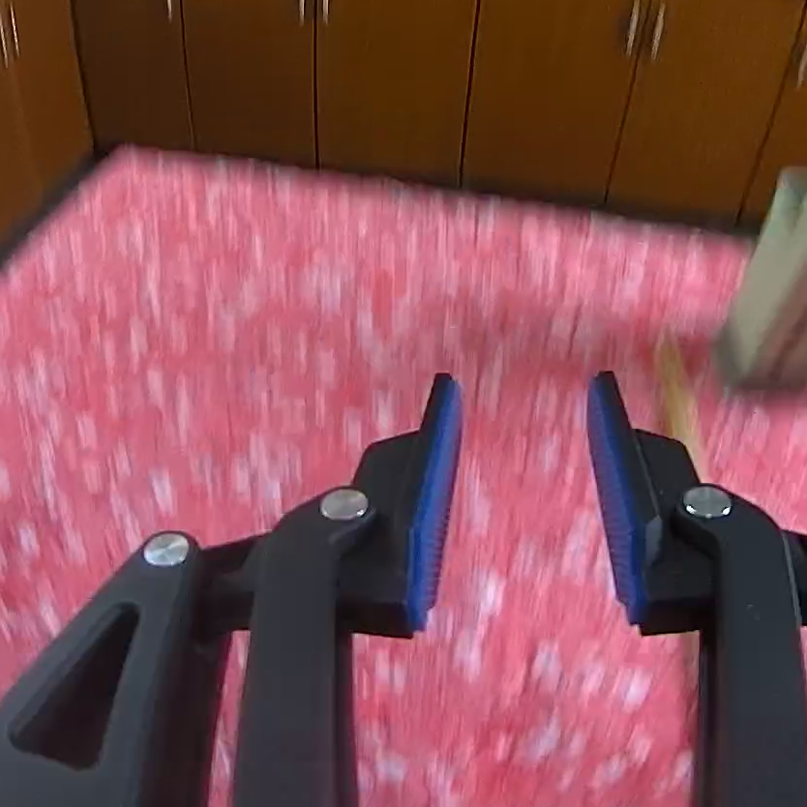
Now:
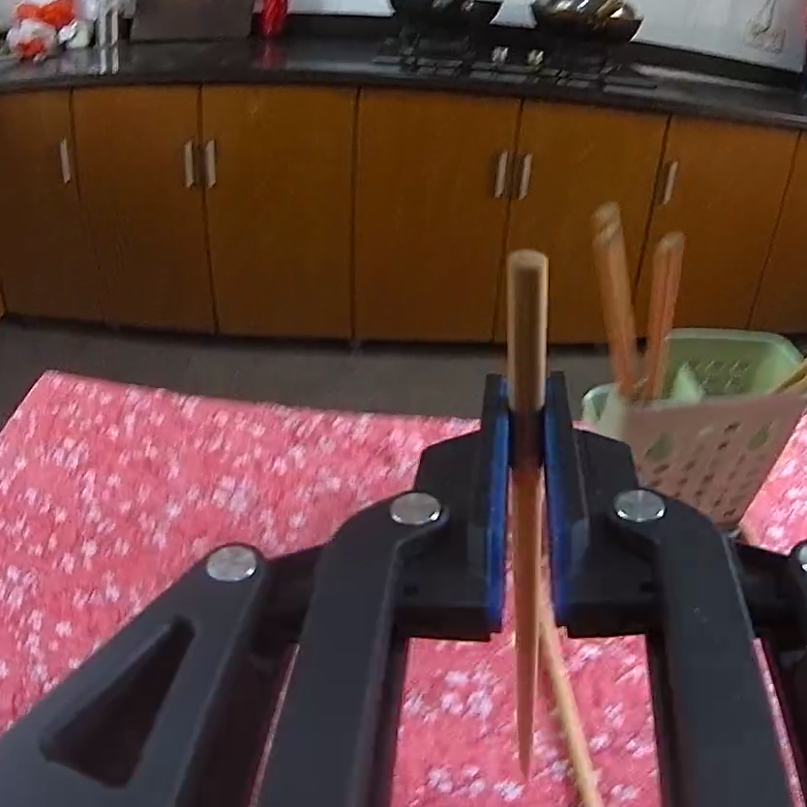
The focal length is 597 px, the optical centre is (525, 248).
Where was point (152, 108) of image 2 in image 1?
out of view
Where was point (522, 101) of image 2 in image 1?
out of view
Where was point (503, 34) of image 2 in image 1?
out of view
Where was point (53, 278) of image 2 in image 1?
[149, 113]
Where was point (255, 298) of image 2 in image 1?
[361, 136]
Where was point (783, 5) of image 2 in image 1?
out of view
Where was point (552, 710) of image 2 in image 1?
hidden
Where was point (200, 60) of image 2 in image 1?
out of view
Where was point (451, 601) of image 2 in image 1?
on the gripper
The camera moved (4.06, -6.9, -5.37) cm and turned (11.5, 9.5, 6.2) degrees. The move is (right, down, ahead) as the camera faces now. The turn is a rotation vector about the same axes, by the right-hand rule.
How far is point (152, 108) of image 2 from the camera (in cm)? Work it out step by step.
In image 1: out of view, so can't triangulate
Depth by eye ≈ 118.9 cm
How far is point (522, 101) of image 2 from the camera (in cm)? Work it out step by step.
In image 1: out of view, so can't triangulate
Depth by eye ≈ 136.5 cm
